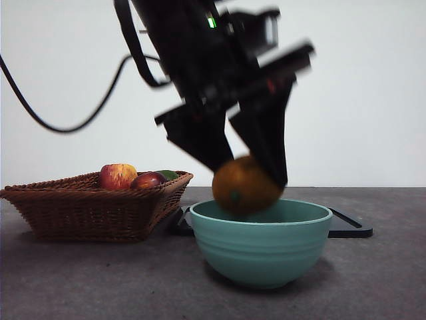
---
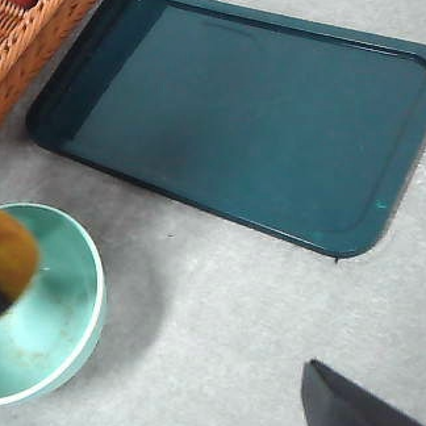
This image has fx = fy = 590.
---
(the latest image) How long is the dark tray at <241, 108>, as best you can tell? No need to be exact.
27 centimeters
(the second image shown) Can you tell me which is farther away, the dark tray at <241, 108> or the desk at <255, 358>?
The dark tray
